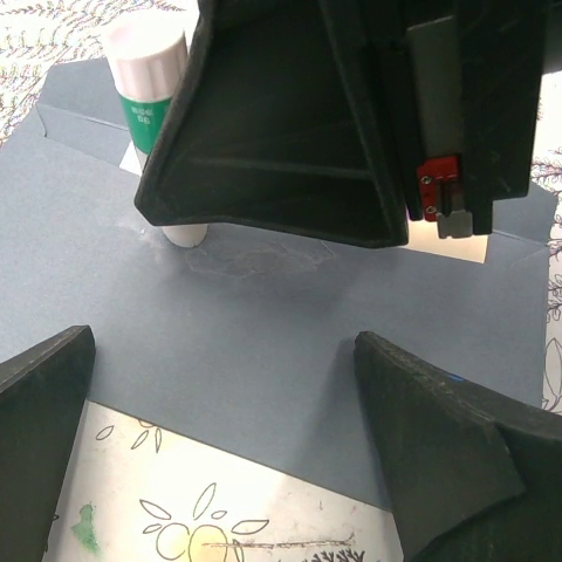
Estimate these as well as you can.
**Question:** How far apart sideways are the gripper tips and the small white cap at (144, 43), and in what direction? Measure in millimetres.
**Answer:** 18 millimetres left, approximately.

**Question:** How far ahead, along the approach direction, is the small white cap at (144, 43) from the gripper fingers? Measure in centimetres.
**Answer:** Close to 2.9 centimetres.

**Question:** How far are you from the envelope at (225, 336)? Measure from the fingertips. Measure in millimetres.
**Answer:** approx 5 millimetres

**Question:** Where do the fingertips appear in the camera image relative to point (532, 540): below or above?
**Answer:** In the camera image, the fingertips are above point (532, 540).

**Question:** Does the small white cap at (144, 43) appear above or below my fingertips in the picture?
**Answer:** In the picture, the small white cap at (144, 43) is above the fingertips.

